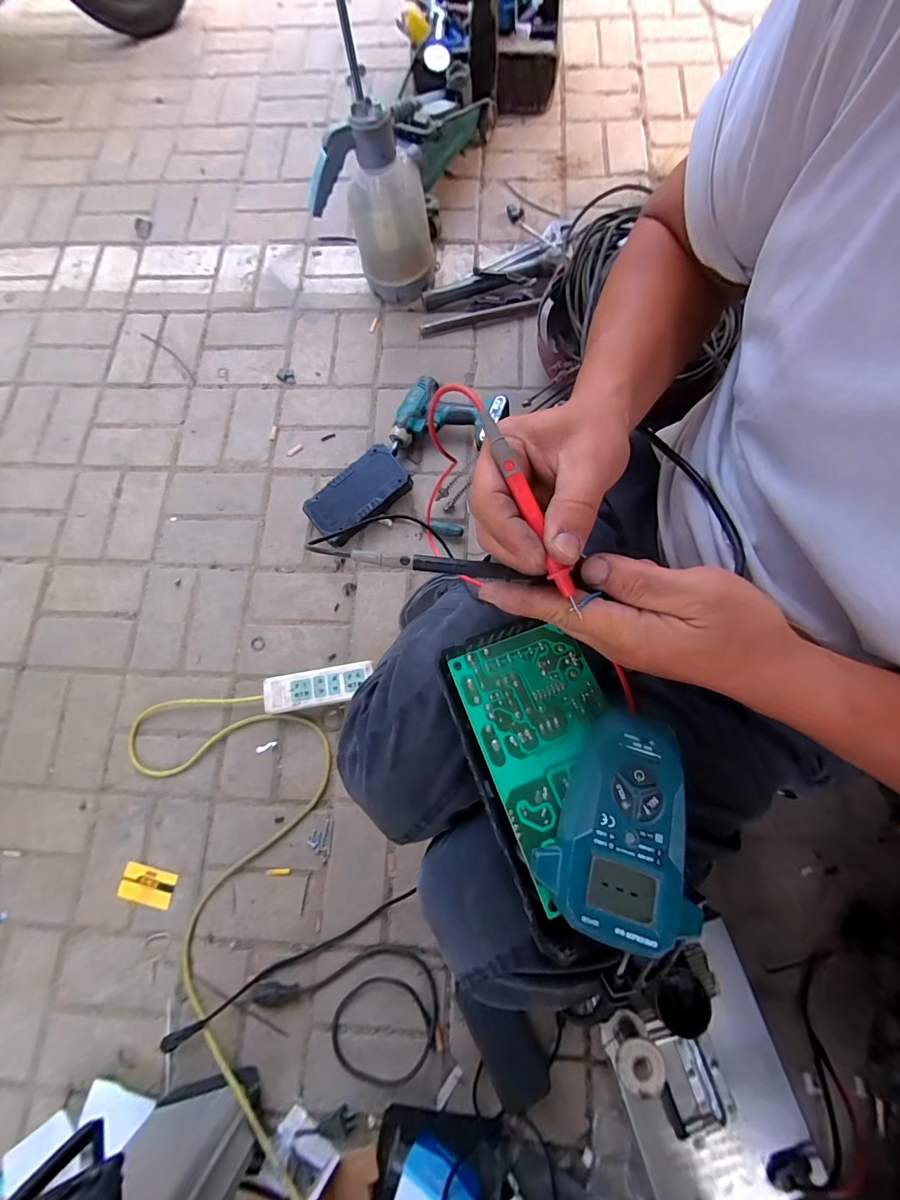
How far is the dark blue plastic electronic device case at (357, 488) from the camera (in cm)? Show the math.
Edge pixels: (315, 530), (400, 461)
True size ≈ 20.3 cm
Size in the image = √((400 - 315)² + (530 - 461)²) = 109 px
Focal length ≈ 410 px
Depth = focal length × true size / size in the image = 410 × 20.3 / 109 = 76.4 cm
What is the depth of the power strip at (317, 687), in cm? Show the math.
Edge pixels: (262, 692), (372, 672)
True size ≈ 19.1 cm
Size in the image = √((372 - 262)² + (692 - 672)²) = 112 px
Depth = focal length × true size / size in the image = 410 × 19.1 / 112 = 69.9 cm
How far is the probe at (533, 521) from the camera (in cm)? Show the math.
Edge pixels: (483, 410), (575, 608)
True size ≈ 10.8 cm
Size in the image = √((575 - 483)² + (608 - 410)²) = 218 px
Depth = focal length × true size / size in the image = 410 × 10.8 / 218 = 20.3 cm
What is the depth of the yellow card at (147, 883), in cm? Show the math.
Edge pixels: (120, 878), (173, 894)
True size ≈ 8.9 cm
Size in the image = √((173 - 120)² + (894 - 878)²) = 55 px
Depth = focal length × true size / size in the image = 410 × 8.9 / 55 = 66.3 cm
